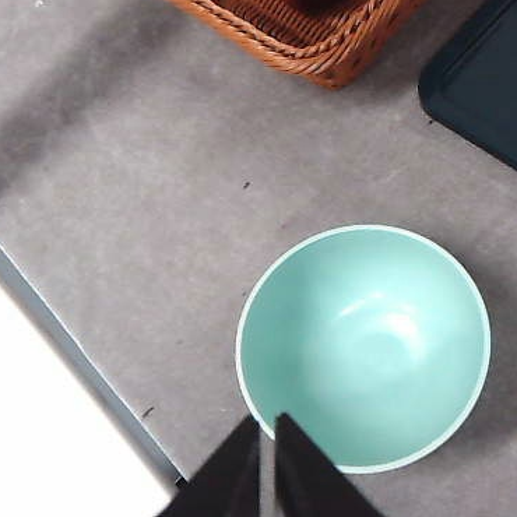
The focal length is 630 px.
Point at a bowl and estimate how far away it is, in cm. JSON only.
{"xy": [362, 329], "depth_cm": 35.0}
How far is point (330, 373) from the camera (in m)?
0.346
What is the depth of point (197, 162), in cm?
43.6
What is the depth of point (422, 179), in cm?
37.6
